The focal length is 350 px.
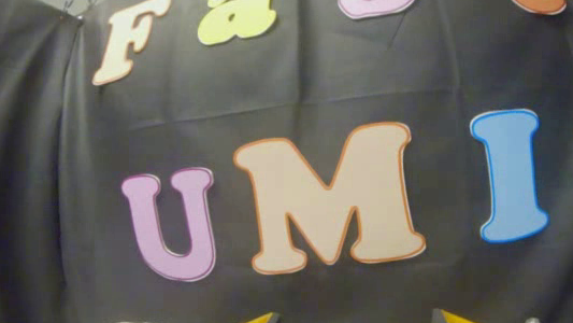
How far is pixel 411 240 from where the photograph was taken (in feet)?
2.023

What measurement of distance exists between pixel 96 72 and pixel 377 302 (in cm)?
101.8

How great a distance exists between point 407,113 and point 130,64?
2.439 feet

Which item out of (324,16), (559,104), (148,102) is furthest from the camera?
(148,102)

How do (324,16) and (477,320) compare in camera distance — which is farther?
(324,16)

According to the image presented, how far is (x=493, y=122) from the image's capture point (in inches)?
23.08

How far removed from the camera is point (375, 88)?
2.171ft

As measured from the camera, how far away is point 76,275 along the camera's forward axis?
0.857 m

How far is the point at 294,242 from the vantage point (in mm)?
684

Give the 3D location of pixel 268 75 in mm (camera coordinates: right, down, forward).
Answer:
(-44, -210, 733)

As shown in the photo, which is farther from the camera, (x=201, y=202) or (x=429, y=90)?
(x=201, y=202)

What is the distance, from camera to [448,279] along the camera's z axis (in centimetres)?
59.1

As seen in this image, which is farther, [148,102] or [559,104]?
[148,102]

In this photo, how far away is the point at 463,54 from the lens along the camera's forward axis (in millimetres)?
612

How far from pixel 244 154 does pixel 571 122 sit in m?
0.705

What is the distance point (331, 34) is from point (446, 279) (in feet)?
2.063

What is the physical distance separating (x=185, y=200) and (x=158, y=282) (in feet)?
0.828

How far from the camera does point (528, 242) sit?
1.802 feet

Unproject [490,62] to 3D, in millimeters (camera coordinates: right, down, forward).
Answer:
(409, -237, 594)

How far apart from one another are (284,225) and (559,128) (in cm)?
62.2

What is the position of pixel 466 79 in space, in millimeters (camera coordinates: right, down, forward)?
(353, -193, 608)

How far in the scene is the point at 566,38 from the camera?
0.541m

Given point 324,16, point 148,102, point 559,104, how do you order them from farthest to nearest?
point 148,102 → point 324,16 → point 559,104
